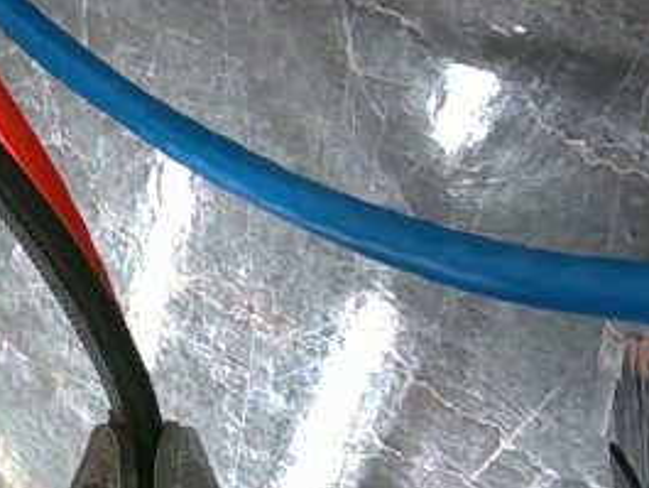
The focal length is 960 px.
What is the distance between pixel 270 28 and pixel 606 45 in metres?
0.051

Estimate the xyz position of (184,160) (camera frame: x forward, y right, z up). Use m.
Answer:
(0.125, -0.018, 0.011)

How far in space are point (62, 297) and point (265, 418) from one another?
6.7 cm

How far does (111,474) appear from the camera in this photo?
11.3cm

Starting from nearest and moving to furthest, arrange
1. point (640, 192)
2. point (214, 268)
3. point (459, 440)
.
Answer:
point (640, 192) < point (459, 440) < point (214, 268)

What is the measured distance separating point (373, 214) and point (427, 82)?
3.5 cm

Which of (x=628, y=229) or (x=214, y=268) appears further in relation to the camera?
(x=214, y=268)

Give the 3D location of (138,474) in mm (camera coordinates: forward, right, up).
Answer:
(119, -24, -29)

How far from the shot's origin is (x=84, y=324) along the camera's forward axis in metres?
0.132

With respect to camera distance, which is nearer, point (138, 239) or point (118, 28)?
point (118, 28)

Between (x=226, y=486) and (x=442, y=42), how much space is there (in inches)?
4.54

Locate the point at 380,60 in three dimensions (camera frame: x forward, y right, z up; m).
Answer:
(0.139, 0.007, 0.025)

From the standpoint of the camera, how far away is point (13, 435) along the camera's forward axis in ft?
0.879

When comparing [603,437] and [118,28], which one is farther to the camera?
[118,28]

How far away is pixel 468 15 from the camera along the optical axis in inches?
5.07

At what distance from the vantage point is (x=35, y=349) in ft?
0.783

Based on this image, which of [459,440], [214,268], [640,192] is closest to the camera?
[640,192]

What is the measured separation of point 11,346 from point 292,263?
0.374 feet

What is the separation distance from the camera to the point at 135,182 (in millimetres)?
185

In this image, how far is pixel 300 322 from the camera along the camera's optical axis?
17.2cm

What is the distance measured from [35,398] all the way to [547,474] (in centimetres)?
15.0

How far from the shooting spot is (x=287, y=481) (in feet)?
0.632

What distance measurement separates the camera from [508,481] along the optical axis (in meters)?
0.156
